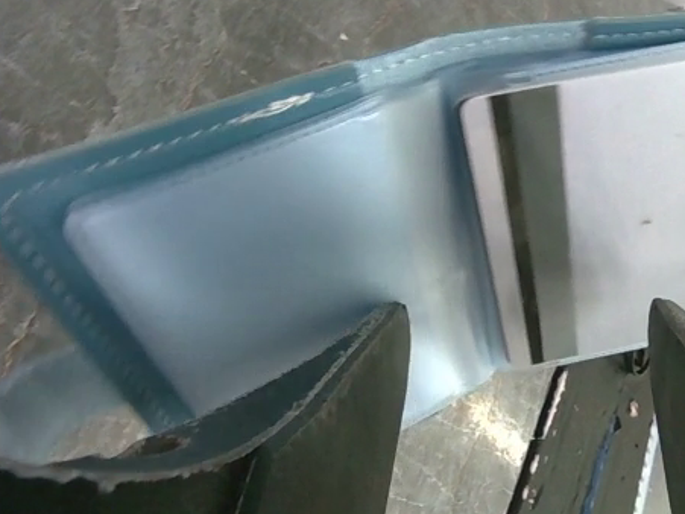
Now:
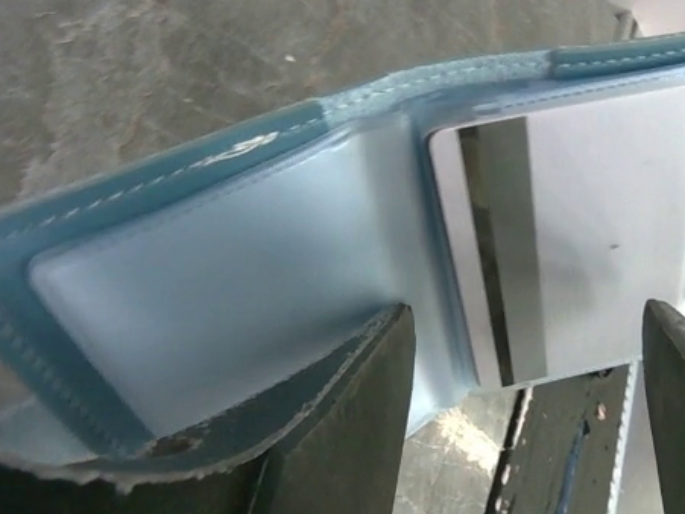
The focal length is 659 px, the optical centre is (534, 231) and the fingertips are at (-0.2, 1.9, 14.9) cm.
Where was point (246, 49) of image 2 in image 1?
[302, 25]
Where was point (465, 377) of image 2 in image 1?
[494, 354]
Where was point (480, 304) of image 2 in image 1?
[510, 279]
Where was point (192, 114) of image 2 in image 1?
[246, 86]
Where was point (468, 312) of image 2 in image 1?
[498, 286]
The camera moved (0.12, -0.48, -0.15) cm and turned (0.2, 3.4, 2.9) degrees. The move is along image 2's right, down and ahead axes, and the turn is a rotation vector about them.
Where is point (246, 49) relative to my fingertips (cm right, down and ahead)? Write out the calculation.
Match in image 1: (302, 25)
Lens distortion: small
Corrected for the turn = (302, 25) rotated by (-0.2, -3.4, -2.9) degrees = (247, 36)
Shift in y = 36 - 49 = -13 px
Pixels from centre = 36 - 231 = -195 px
Depth = (focal length * move down - pixels from centre * move ahead) / shift = (659 * (-0.48) - (-195) * (-0.15)) / (-13) = (-316.32 - 29.25) / (-13) = -345.57 / (-13) = 26.6 cm
Right of the camera = (x - centre x) * depth / focal length = (246 - 534) * 26.6 / 659 = -11.6 cm
Down from the camera = (y - centre y) * depth / focal length = (49 - 231) * 26.6 / 659 = -7.3 cm
Offset = (right, down, depth) - fingertips = (-11.6, -7.3, 26.6) - (-0.2, 1.9, 14.9) = (-11.4, -9.2, 11.7) cm
Would closing now pinch that exact spot? no
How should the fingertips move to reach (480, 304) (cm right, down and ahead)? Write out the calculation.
Match in image 1: (510, 279)
Lens distortion: small
Corrected for the turn = (510, 279) rotated by (-0.2, -3.4, -2.9) degrees = (473, 284)
Shift in y = 284 - 304 = -20 px
Pixels from centre = 284 - 231 = 53 px
Depth = (focal length * move down - pixels from centre * move ahead) / shift = (659 * (-0.48) - 53 * (-0.15)) / (-20) = (-316.32 - (-7.95)) / (-20) = -308.37 / (-20) = 15.4 cm
Right of the camera = (x - centre x) * depth / focal length = (480 - 534) * 15.4 / 659 = -1.3 cm
Down from the camera = (y - centre y) * depth / focal length = (304 - 231) * 15.4 / 659 = 1.7 cm
Offset = (right, down, depth) - fingertips = (-1.3, 1.7, 15.4) - (-0.2, 1.9, 14.9) = (-1.1, -0.2, 0.5) cm
Would closing now pinch that exact spot? yes
